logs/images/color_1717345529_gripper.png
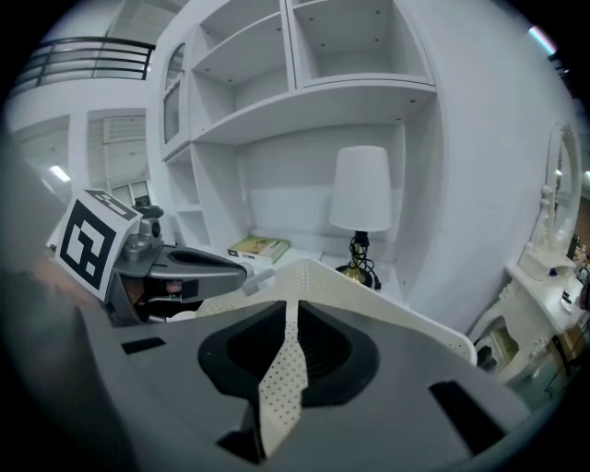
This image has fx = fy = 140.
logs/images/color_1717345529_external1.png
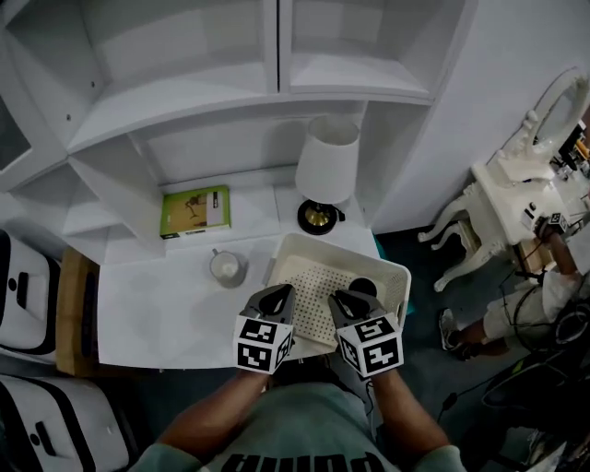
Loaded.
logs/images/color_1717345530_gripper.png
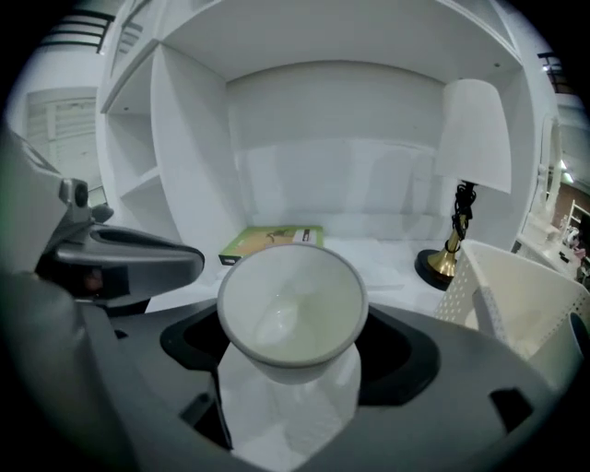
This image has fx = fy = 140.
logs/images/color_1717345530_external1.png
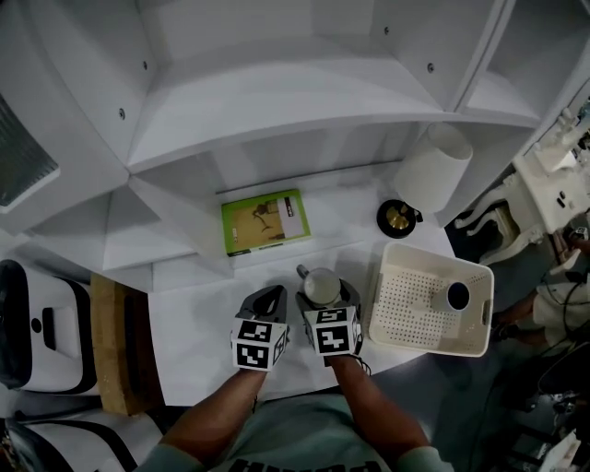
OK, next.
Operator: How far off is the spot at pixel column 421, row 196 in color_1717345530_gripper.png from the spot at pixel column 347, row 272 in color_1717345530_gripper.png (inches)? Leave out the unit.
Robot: 17.6
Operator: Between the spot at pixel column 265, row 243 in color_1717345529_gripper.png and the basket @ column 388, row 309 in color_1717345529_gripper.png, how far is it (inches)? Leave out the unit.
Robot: 21.1
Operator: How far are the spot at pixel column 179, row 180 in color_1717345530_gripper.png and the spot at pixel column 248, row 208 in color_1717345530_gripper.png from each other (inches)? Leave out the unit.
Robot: 9.9
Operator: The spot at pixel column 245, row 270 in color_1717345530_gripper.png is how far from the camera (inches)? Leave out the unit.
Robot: 4.0
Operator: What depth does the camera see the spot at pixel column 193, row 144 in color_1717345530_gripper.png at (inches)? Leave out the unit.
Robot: 8.5
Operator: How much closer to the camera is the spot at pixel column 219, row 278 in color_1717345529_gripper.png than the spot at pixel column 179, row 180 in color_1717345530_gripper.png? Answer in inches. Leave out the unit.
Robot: 2.7
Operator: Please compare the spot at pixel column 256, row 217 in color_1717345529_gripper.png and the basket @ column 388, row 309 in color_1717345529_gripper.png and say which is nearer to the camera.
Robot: basket @ column 388, row 309 in color_1717345529_gripper.png
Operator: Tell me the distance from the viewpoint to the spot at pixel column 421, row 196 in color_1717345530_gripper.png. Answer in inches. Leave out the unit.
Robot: 13.1
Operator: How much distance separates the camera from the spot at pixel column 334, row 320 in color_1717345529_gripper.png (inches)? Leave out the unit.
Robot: 3.0
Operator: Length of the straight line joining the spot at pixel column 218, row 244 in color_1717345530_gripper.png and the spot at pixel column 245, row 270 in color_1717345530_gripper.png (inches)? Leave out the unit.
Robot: 10.0
